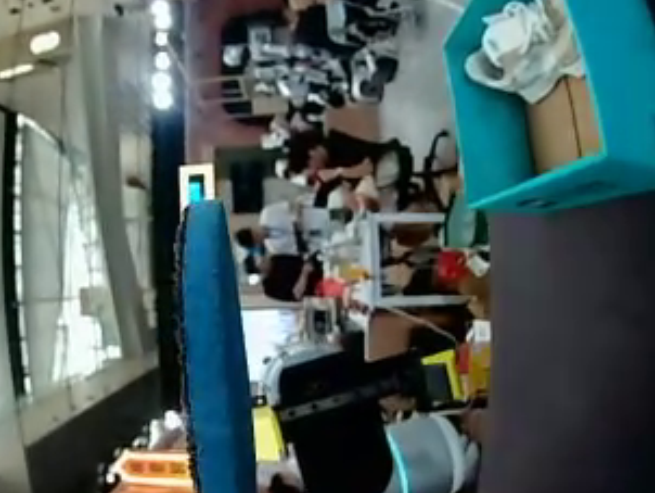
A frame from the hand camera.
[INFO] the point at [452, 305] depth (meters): 2.73
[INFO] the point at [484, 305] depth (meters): 2.19
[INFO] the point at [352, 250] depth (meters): 2.87
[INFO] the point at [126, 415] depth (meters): 5.78
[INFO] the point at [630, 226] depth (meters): 0.49
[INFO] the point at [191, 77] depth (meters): 6.06
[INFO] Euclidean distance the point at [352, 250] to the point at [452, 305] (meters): 0.70
